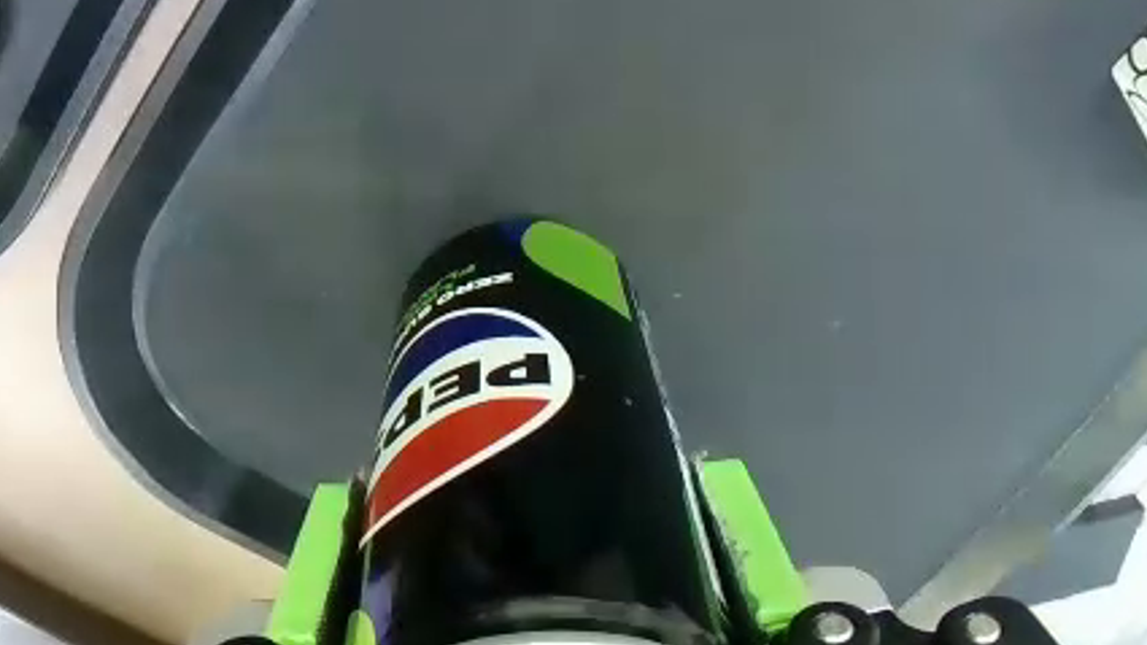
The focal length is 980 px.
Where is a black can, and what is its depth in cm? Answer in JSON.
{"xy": [538, 624], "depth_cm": 9.4}
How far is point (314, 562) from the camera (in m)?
0.118
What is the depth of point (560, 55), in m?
0.191
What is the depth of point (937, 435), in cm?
23.9
